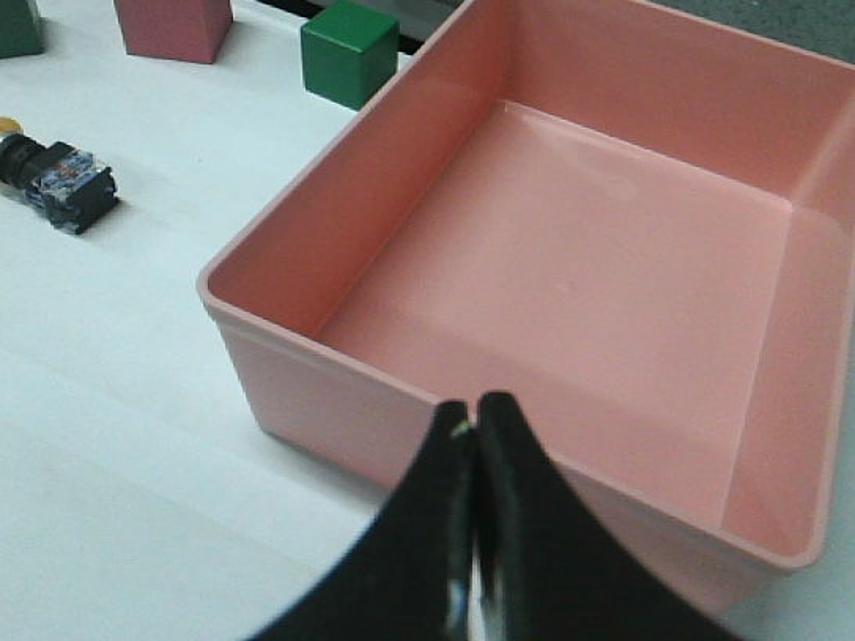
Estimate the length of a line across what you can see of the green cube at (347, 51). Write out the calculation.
Real size ≈ 6.6 cm
Edges: (330, 98), (364, 6)
Size in the image = √((364 - 330)² + (98 - 6)²) = 98 px
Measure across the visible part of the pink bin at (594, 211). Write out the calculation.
Real size ≈ 23.7 cm
Edges: (291, 185), (845, 358)
Size in the image = √((845 - 291)² + (358 - 185)²) = 580 px
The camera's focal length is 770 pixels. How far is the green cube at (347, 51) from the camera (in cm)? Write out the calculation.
Depth = focal length × real size / size in the image = 770 × 6.6 / 98 = 51.9 cm
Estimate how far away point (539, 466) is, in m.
0.09
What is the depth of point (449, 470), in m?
0.09
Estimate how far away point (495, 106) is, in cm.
55.1
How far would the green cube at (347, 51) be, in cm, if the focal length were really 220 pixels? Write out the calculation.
Depth = focal length × real size / size in the image = 220 × 6.6 / 98 = 14.8 cm
